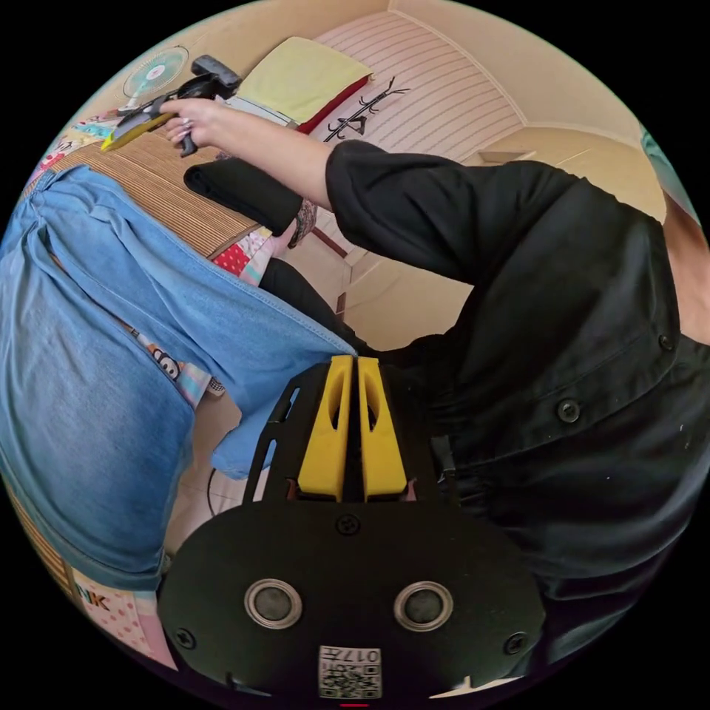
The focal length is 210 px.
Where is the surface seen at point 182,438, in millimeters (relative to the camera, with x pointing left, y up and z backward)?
(292, -127, -259)

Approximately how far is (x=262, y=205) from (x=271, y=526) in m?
0.72

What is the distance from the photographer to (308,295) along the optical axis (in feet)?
1.68

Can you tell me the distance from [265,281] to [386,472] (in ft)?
1.79

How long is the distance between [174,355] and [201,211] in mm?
390

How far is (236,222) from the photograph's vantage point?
42.6 centimetres

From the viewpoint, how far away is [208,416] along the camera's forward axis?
2.698 ft

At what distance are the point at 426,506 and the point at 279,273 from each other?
22.76 inches

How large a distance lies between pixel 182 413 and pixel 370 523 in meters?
0.36

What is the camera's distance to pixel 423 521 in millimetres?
46

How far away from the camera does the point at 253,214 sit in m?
0.47

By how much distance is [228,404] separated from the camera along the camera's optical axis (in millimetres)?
920

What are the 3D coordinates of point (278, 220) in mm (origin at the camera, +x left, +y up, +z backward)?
(242, 436, -523)

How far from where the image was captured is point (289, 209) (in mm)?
573

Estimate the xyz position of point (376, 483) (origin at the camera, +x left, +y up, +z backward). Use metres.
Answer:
(-0.006, -0.040, -0.061)

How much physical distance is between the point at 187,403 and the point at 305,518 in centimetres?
35.8

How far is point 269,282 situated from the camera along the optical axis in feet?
1.59

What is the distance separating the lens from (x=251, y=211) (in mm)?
459
